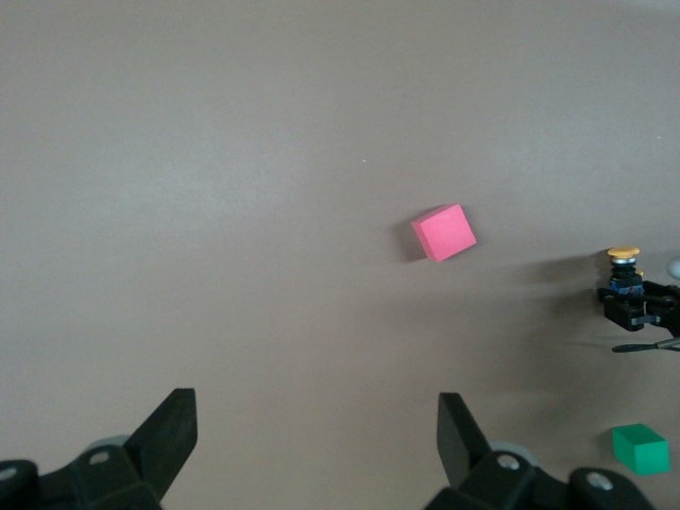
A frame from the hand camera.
(1) The pink cube at (444, 234) less wide than 2.8 cm? (Y/N)
Solution: N
(2) Range to the pink cube at (444, 234) (centimeters)?
Solution: Around 55.2 cm
